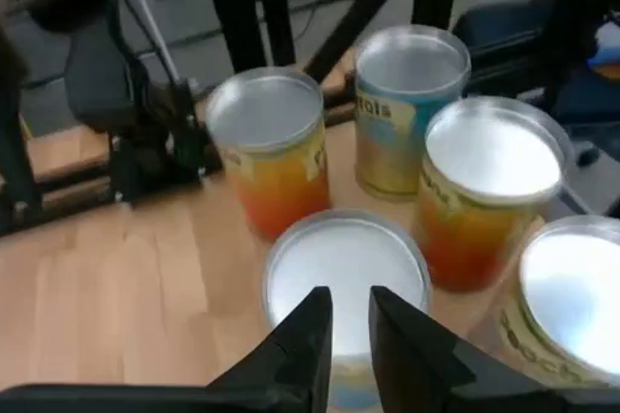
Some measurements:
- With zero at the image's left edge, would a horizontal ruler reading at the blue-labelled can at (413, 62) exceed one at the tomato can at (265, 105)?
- Yes
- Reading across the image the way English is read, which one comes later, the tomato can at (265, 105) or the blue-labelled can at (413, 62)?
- The blue-labelled can
